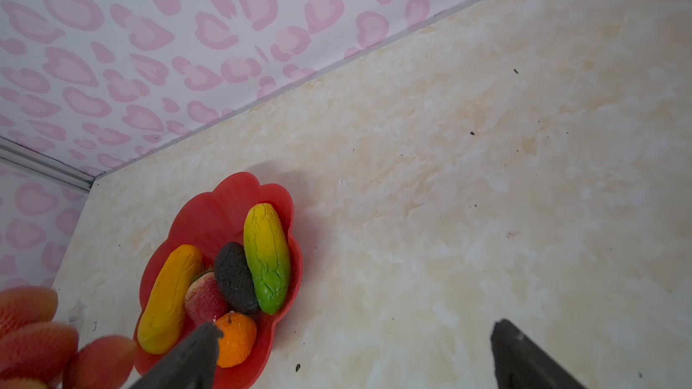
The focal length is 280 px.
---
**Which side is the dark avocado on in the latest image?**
left

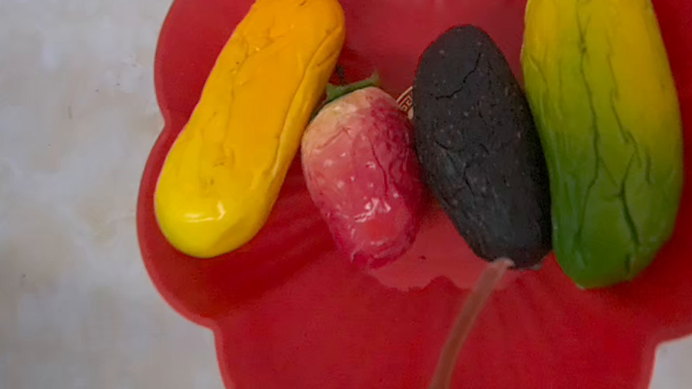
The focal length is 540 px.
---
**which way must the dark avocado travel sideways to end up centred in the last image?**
left

